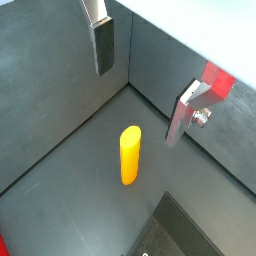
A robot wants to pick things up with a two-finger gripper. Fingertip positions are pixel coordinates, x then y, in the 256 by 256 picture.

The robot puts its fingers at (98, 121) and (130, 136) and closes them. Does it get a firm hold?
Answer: No

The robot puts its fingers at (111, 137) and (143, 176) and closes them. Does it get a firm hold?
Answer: Yes

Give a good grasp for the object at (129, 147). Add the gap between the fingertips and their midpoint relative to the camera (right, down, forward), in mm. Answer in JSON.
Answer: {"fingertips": [[117, 162], [142, 142]], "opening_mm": 47, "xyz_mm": [8, 27, 244]}

